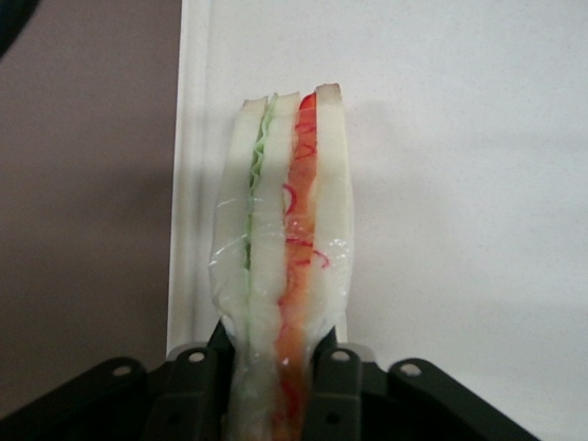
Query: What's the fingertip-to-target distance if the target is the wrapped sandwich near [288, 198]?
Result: 5.5 cm.
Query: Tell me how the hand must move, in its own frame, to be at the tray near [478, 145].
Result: Right: 9.7 cm, up: 6.8 cm, forward: 5.5 cm.
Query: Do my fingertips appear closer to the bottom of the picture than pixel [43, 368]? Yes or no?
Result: No.
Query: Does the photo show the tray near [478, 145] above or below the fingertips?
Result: Above.
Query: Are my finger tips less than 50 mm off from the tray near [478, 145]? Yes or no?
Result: No.
